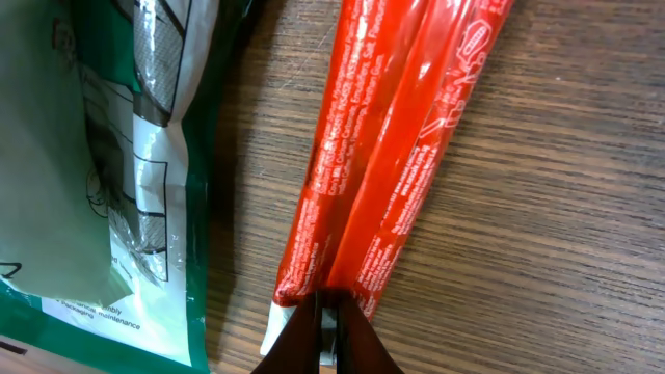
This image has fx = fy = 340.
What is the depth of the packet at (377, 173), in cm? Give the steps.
Real size: about 2.6 cm
Edges: (313, 145), (425, 195)
Apparent size = sqrt((425 - 313)^2 + (195 - 145)^2) = 123 px
Depth = focal length * real size / apparent size = 340 * 2.6 / 123 = 7.2 cm
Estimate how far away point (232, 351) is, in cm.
13.0
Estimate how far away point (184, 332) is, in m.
0.11
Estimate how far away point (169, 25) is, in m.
0.06
